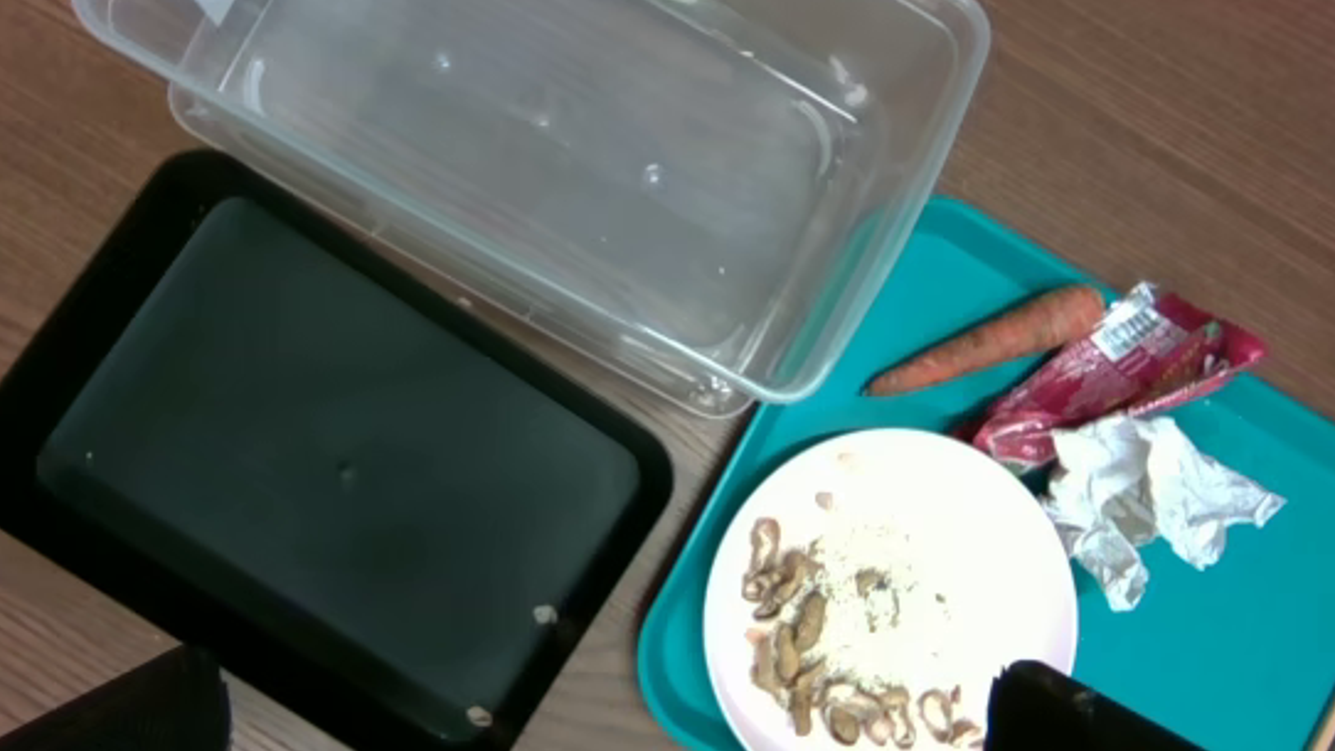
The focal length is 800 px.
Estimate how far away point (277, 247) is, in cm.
38.5
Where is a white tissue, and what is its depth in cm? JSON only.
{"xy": [1141, 488], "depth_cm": 37.9}
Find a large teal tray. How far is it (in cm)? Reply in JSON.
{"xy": [1225, 656], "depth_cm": 42.1}
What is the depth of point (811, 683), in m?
0.39
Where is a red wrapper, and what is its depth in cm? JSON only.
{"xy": [1163, 353], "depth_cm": 39.7}
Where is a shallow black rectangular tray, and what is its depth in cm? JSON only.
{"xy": [267, 441], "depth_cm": 38.0}
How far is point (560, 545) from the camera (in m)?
0.39
